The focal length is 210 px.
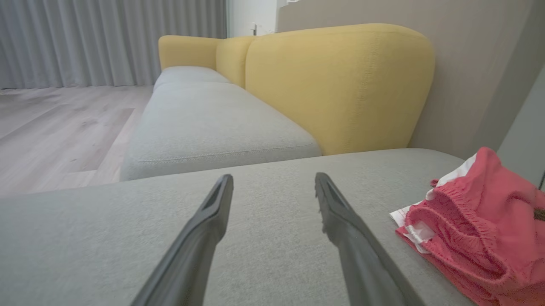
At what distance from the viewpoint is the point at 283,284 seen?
0.627ft

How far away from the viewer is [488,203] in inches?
8.55

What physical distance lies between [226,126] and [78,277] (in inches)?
19.39

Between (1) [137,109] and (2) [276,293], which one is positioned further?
(1) [137,109]

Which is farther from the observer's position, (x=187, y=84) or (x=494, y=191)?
(x=187, y=84)

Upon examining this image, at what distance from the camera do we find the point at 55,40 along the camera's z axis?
248.0 cm

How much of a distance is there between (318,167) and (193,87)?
99.9 cm

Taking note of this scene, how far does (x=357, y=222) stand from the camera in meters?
0.074

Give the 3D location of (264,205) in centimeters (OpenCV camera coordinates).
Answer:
(-1.2, 6.0, 28.8)

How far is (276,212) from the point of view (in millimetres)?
274

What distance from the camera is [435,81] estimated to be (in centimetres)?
64.5

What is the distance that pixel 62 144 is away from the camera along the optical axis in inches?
47.95

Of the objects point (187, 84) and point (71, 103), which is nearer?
point (187, 84)

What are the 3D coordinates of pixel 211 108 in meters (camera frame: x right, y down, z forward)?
(-0.224, -0.200, 0.767)

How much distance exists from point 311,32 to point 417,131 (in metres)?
0.543

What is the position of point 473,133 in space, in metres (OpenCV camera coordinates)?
(0.578, -0.084, 0.577)

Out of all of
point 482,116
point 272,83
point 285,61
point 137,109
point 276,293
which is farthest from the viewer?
point 137,109

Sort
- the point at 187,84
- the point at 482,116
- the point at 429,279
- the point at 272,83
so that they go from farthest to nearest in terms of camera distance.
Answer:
the point at 187,84
the point at 272,83
the point at 482,116
the point at 429,279

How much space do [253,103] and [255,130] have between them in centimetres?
35.6

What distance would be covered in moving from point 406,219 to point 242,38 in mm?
1775

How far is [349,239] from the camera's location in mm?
70

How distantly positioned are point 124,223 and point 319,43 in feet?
2.494

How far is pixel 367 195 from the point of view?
0.323 meters
